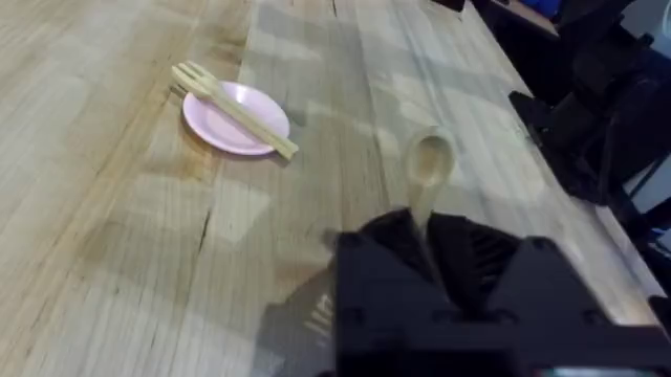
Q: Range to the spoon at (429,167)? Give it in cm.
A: 20.2 cm
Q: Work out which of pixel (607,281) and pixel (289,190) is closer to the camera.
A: pixel (289,190)
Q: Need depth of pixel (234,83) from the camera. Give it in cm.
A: 31.0 cm
